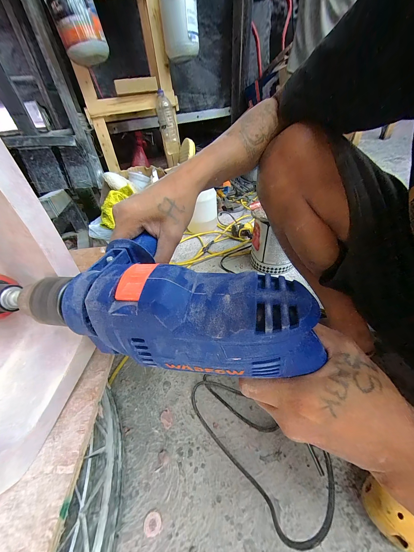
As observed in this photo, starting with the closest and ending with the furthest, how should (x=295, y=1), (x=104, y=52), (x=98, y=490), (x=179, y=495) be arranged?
(x=98, y=490) < (x=179, y=495) < (x=104, y=52) < (x=295, y=1)

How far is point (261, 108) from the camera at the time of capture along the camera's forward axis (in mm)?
304

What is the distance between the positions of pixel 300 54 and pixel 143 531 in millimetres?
1578

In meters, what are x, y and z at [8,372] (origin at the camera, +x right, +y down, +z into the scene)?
(-0.211, 0.103, 0.216)

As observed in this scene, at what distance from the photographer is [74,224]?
95.6cm

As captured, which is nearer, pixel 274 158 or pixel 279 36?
pixel 274 158

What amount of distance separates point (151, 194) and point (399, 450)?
280mm

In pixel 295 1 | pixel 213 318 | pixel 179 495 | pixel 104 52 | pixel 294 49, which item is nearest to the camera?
pixel 213 318

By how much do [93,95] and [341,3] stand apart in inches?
38.76

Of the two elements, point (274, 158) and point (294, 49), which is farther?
point (294, 49)

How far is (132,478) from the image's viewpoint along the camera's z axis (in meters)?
0.371

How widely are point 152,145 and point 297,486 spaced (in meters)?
1.850

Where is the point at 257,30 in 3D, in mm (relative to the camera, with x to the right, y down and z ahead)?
(321, -1556, 1354)

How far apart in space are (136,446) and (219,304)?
44.9 centimetres

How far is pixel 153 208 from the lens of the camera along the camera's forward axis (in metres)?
0.210

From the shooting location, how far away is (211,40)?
3.812 ft

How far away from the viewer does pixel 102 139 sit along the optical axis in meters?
0.960

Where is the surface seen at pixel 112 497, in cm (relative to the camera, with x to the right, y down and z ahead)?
(-13.4, 31.4, 28.6)

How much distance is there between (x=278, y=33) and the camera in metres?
1.516

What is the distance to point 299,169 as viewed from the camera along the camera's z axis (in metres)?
0.283

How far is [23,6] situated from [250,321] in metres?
1.120

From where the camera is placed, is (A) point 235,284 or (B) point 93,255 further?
(B) point 93,255

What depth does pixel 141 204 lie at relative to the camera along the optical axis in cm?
20.5
